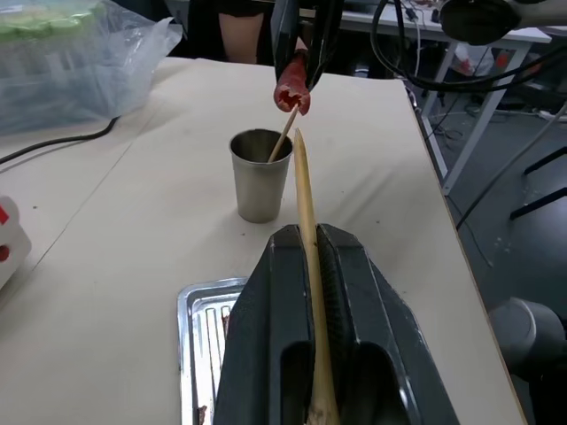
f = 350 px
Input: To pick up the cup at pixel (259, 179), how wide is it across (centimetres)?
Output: 4.8
